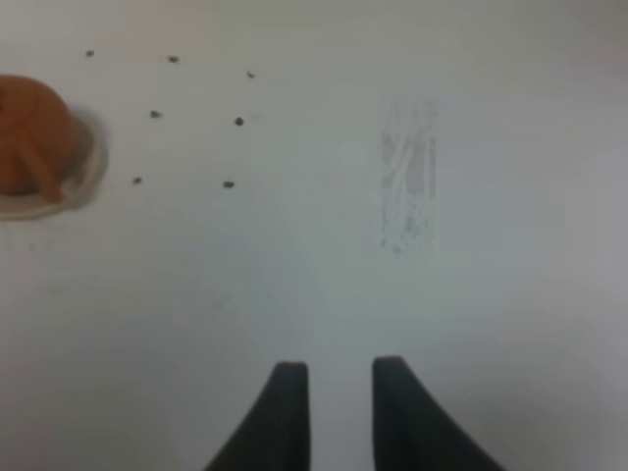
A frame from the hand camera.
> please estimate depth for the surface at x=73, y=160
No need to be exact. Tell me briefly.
It's roughly 45 centimeters from the lens.
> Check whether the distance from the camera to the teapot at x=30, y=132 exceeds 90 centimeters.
no
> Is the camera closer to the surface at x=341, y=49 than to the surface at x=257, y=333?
no
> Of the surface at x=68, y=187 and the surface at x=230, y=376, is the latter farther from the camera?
no
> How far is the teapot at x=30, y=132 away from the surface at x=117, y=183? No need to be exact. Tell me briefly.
~7 centimeters
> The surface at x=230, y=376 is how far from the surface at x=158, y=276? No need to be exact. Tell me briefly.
That's roughly 9 centimeters.
